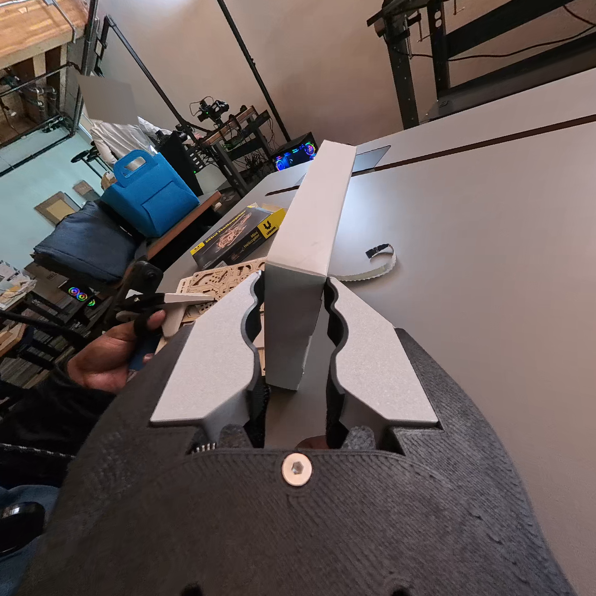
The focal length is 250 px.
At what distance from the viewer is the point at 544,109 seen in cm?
37.0

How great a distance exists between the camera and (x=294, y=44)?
7.920ft

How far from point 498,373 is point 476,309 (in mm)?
60

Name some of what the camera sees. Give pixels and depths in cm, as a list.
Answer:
- grey table (483, 258): 25.0 cm
- curled white strip (371, 273): 31.5 cm
- plywood sheets (213, 277): 41.6 cm
- blue felt bag (148, 193): 112.3 cm
- white box (316, 219): 15.3 cm

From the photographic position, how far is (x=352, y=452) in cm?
5.3

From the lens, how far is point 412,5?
109.2 cm

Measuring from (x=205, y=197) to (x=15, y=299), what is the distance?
349.7cm

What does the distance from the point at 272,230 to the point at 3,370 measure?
587.8cm

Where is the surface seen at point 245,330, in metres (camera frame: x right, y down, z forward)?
(-0.019, 0.012, 0.093)

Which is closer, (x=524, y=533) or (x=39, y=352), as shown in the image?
(x=524, y=533)

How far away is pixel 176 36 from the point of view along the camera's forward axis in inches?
117.20

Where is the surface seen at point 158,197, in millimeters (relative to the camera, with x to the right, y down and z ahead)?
(-642, -463, 1151)

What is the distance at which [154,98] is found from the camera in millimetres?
3824

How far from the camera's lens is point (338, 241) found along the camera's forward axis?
1.321 feet

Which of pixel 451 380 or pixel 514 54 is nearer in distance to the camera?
pixel 451 380

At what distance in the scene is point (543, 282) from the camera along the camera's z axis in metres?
0.207

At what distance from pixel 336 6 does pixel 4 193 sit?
22.036 feet

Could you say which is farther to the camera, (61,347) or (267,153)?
(61,347)
